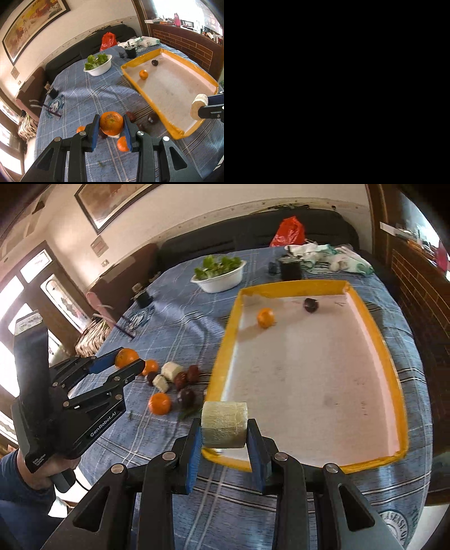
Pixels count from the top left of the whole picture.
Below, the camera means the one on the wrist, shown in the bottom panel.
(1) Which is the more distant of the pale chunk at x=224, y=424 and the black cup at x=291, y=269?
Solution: The black cup is further away.
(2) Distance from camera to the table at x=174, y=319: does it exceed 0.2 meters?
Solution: yes
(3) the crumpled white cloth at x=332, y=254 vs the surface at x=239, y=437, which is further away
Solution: The crumpled white cloth at x=332, y=254 lies farther out.
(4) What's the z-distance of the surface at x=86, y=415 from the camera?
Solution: The surface at x=86, y=415 sits about 0.112 meters away.
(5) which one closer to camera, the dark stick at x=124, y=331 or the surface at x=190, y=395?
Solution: The nearer one is the surface at x=190, y=395.
